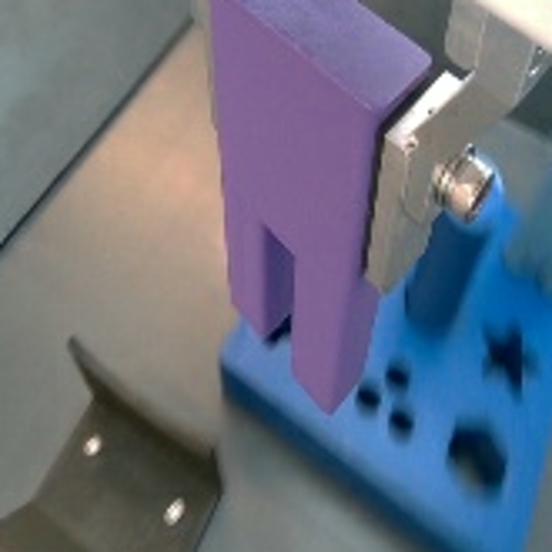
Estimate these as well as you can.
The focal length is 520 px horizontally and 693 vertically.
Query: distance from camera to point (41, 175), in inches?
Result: 20.1 in.
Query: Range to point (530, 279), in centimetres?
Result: 41.9 cm.
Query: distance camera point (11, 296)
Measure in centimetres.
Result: 46.6 cm.
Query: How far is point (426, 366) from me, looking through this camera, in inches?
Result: 15.2 in.
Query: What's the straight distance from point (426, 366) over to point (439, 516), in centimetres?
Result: 8.3 cm.
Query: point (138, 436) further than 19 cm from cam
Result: Yes.
